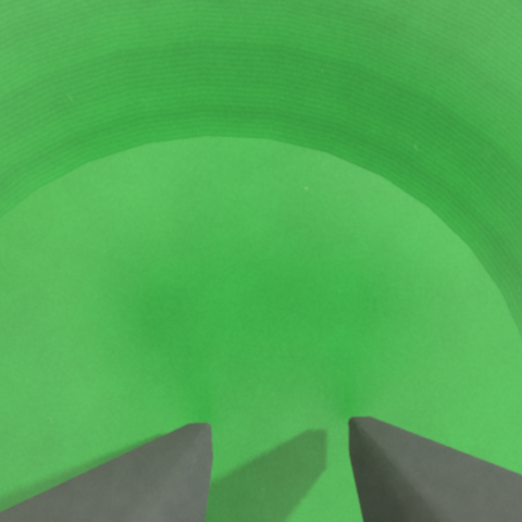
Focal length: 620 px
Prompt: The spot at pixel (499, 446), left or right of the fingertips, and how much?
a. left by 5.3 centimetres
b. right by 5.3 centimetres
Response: b. right by 5.3 centimetres

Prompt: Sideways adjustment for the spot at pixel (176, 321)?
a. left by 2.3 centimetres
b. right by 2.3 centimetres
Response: a. left by 2.3 centimetres

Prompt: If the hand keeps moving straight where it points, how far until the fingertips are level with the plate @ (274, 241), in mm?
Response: 6 millimetres

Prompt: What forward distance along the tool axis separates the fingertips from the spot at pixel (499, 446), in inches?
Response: 0.4 inches

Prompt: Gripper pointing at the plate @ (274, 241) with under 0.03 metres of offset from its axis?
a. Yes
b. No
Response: b. No

